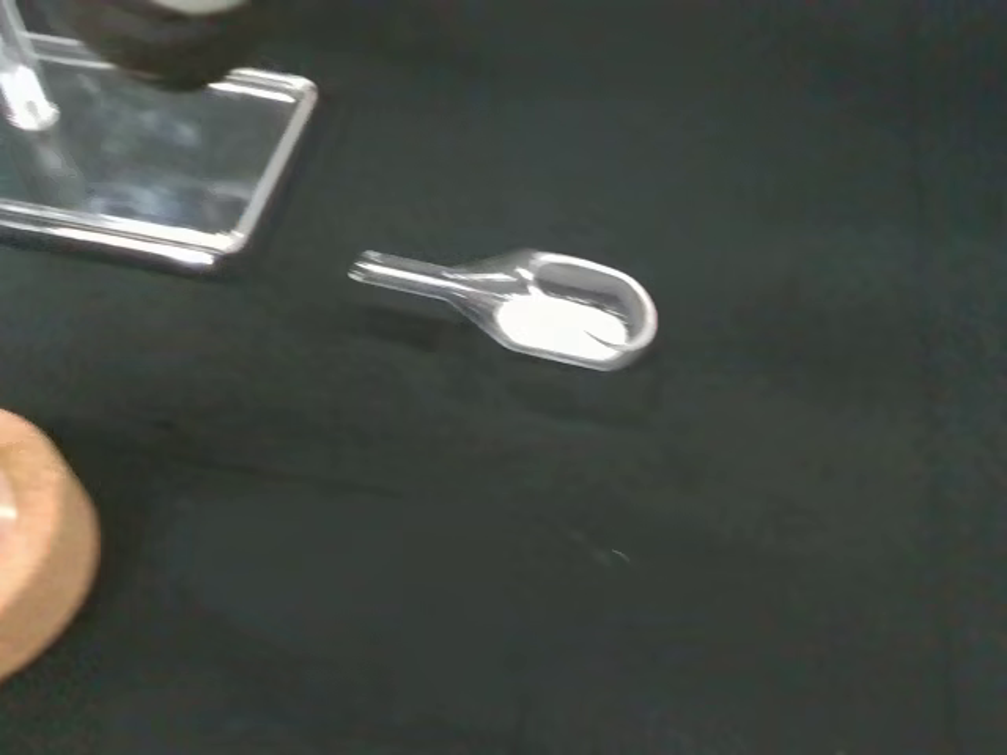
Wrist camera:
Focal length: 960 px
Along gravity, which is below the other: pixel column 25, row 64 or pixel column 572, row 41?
It's pixel column 572, row 41.
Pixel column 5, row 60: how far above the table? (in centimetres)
It's 3.2 centimeters up.
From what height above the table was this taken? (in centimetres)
The camera is at 27.1 centimeters.
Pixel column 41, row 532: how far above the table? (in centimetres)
Its height is 2.4 centimeters.
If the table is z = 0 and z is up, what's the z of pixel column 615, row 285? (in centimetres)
It's 1.5 centimeters up.
